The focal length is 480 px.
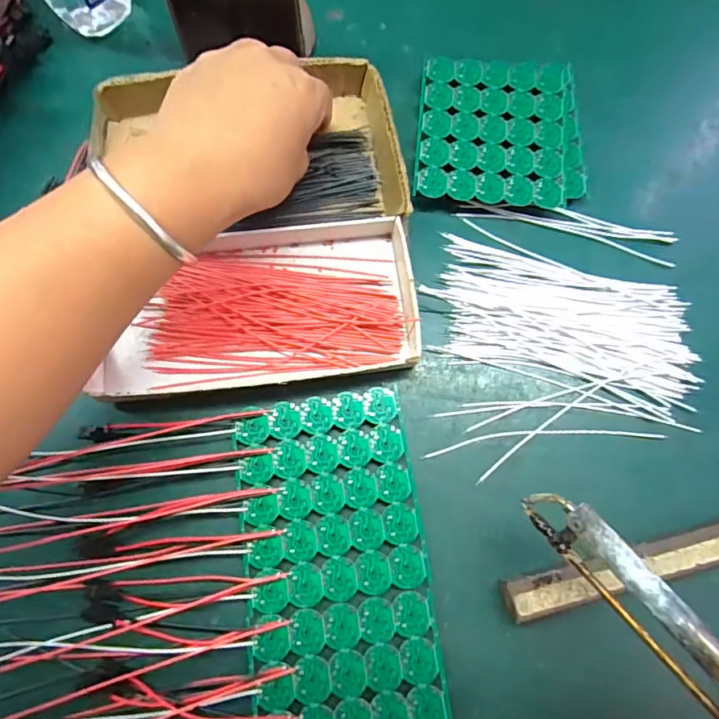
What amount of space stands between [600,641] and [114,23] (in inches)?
19.93

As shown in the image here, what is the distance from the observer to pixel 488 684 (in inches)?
9.86

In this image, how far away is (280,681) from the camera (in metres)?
0.242

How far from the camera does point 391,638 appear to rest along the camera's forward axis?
24.8cm

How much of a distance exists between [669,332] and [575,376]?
67mm

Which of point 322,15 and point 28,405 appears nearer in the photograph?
point 28,405

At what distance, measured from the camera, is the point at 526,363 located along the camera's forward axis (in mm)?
294

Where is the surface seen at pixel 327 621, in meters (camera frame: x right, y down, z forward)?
(-0.017, 0.137, 0.250)

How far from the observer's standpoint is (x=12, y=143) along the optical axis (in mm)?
321

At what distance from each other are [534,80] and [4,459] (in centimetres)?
37.0

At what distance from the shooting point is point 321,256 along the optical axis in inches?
12.04

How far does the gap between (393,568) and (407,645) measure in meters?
0.038

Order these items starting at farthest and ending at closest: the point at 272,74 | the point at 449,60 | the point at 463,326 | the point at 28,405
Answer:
the point at 449,60 > the point at 463,326 > the point at 272,74 > the point at 28,405

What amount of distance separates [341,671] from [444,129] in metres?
0.325

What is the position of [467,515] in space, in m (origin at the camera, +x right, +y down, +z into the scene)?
(0.061, 0.089, 0.272)

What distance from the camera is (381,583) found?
0.255 meters

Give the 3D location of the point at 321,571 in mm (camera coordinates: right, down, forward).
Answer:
(-20, 114, 255)

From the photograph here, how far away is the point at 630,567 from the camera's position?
19.9 cm

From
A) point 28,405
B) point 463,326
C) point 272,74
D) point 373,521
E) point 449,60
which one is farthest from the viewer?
point 449,60

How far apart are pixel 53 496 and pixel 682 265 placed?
18.33 inches

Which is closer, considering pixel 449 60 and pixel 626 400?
pixel 626 400

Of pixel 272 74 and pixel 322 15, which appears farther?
pixel 322 15

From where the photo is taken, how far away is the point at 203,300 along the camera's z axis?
0.933 feet
